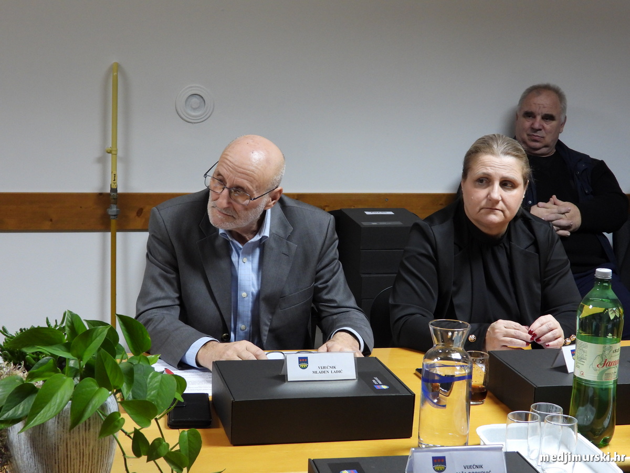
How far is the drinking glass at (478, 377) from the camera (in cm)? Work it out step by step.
Endpoints: (478, 350), (478, 404)
Physical size ≈ 11.2 cm
Apparent size = 404 − 350 = 54 px
Focal length ≈ 1090 px
Distance from the camera = focal length × physical size / apparent size = 1090 × 11.2 / 54 = 226.1 cm
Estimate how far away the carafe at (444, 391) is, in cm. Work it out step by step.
Endpoints: (448, 319), (442, 446)
Physical size ≈ 23.4 cm
Apparent size = √((448 − 442)² + (446 − 319)²) = 127 px
Distance from the camera = focal length × physical size / apparent size = 1090 × 23.4 / 127 = 200.8 cm
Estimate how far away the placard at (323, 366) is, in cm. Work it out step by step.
Endpoints: (283, 367), (355, 365)
Physical size ≈ 13.9 cm
Apparent size = √((355 − 283)² + (367 − 365)²) = 72 px
Distance from the camera = focal length × physical size / apparent size = 1090 × 13.9 / 72 = 210.4 cm
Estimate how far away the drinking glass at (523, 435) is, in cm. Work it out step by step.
Endpoints: (535, 413), (532, 464)
Physical size ≈ 8.8 cm
Apparent size = √((535 − 532)² + (464 − 413)²) = 51 px
Distance from the camera = focal length × physical size / apparent size = 1090 × 8.8 / 51 = 188.1 cm
